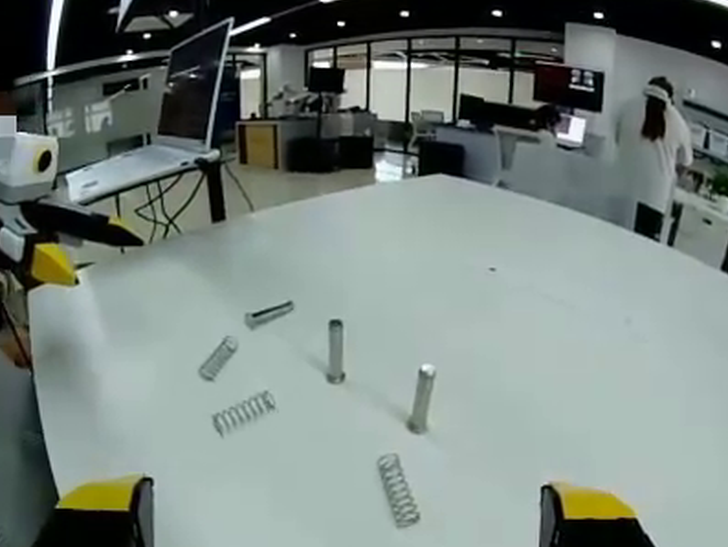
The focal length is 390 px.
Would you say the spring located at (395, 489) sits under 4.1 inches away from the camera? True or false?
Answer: false
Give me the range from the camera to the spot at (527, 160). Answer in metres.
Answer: 1.185
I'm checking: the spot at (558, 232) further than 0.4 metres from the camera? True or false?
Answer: true
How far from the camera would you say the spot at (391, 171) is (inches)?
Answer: 203.2
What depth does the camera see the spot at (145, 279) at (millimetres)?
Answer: 504
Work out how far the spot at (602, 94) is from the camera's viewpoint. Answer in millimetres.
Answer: 2447
